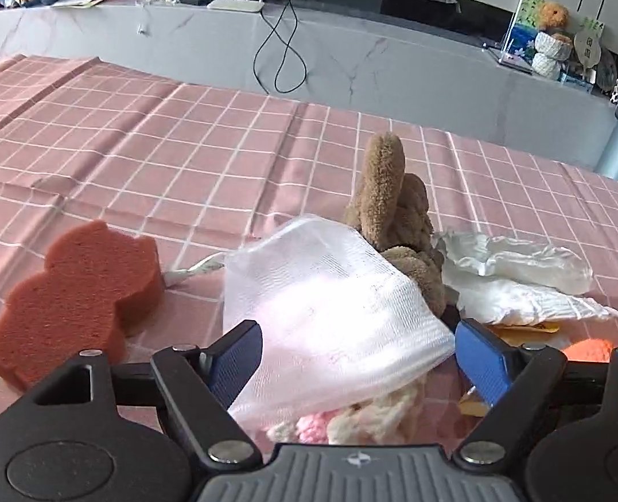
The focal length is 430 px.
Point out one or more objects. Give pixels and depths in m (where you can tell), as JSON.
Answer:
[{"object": "reddish-brown sponge", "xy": [74, 301], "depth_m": 0.210}, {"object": "white mesh bag", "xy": [333, 301]}, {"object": "brown knitted toy", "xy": [396, 209], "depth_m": 0.250}]

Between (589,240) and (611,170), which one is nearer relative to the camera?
(589,240)

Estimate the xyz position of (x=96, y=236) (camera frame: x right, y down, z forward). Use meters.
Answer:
(-0.137, -0.008, 0.251)

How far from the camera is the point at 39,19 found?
135.5 cm

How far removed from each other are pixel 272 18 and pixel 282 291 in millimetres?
1353

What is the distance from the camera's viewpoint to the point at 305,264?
0.21 metres

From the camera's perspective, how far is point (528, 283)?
0.24 meters

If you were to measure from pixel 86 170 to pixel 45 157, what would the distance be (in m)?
0.06

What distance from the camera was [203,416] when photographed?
0.07 meters

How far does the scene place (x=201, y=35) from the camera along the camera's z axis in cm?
135.6

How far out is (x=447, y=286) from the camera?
237mm

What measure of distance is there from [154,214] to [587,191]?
48.8cm

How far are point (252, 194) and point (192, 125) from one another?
0.14m

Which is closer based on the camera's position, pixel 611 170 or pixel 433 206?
pixel 433 206

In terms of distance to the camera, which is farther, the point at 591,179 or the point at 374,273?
the point at 591,179

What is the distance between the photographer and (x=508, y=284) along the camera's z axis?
23.3 centimetres

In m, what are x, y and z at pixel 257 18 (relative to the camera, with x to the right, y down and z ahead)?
(-0.192, -0.778, 1.297)

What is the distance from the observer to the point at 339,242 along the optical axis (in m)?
0.21
